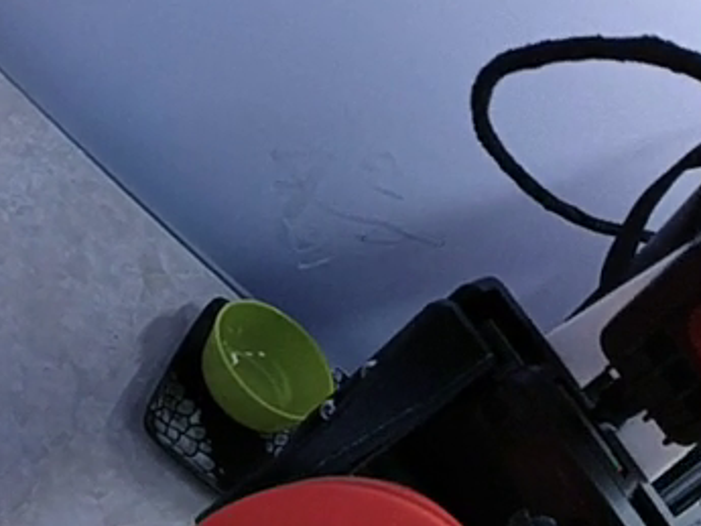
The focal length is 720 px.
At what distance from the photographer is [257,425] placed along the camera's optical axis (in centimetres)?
52.7

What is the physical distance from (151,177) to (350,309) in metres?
0.260

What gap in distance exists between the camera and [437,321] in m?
0.175

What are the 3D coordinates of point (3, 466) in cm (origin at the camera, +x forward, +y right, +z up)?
(38.7, -20.7, -12.6)

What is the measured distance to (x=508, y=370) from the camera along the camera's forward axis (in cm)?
18.0

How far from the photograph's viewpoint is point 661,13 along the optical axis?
589 mm

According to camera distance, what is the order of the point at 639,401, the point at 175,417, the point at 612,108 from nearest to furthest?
the point at 639,401 < the point at 175,417 < the point at 612,108

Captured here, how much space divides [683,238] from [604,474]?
0.319 ft

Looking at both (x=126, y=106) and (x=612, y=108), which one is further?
(x=126, y=106)

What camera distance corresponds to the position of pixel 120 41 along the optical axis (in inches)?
28.14

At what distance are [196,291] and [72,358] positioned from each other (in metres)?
0.174

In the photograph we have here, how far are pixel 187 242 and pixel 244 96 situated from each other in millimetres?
174

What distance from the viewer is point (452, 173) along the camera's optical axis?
68.8cm

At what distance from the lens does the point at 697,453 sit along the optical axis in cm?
72.9

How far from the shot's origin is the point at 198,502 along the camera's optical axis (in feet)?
1.559

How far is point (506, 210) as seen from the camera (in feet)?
2.258

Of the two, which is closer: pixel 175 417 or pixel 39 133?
pixel 175 417

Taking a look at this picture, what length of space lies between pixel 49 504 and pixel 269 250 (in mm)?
413

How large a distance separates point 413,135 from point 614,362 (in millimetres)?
550

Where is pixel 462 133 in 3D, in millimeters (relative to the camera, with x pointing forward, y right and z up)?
(672, 107, 123)

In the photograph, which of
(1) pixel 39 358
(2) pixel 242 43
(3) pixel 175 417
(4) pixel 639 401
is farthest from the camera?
(2) pixel 242 43

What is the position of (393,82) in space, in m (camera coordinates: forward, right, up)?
(0.669, 0.041, 0.172)
